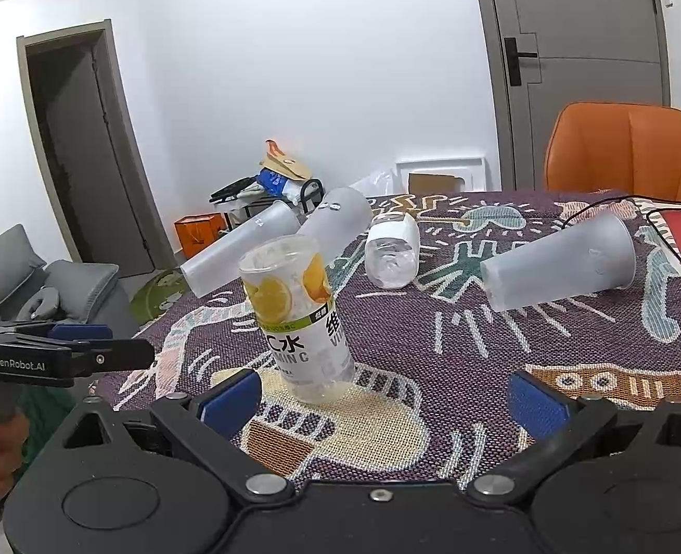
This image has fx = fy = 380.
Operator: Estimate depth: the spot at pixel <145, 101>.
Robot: 2.40 m
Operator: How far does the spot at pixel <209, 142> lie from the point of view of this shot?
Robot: 2.40 m
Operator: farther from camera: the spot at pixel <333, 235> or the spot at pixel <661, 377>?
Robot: The spot at pixel <333, 235>
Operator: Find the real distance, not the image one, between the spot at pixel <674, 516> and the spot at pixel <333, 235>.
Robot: 0.51 m
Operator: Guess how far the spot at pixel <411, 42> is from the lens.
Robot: 1.63 m
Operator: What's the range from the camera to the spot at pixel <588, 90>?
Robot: 1.35 m
